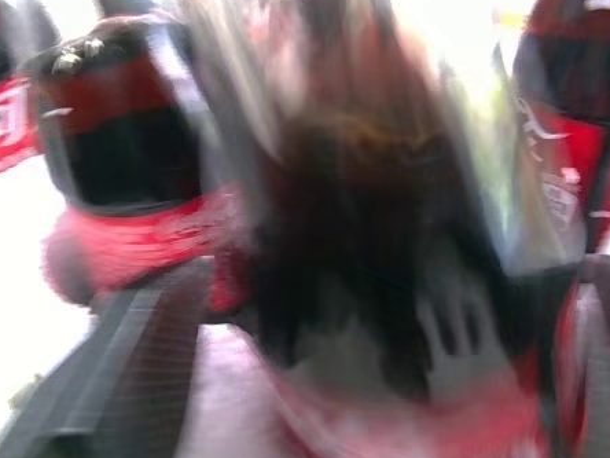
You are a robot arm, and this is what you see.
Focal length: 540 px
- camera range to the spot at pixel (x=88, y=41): 10cm
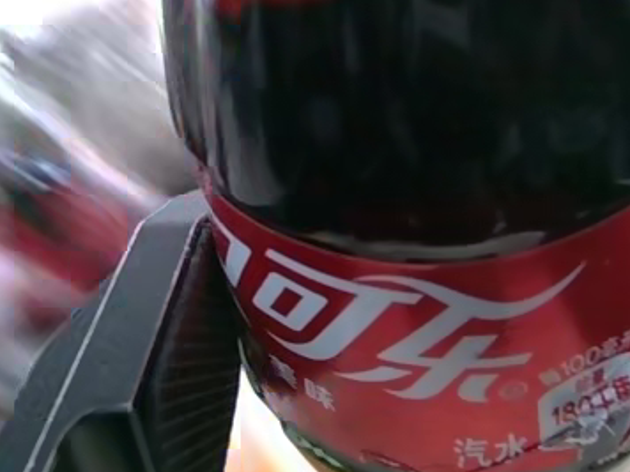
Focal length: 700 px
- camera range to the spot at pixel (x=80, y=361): 6cm
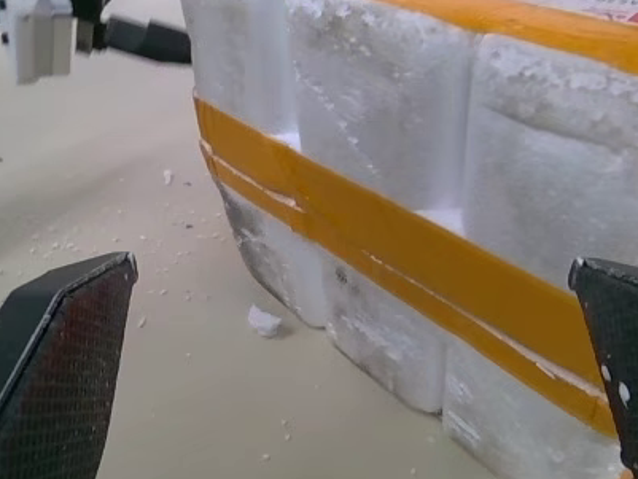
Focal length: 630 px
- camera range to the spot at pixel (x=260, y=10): 23cm
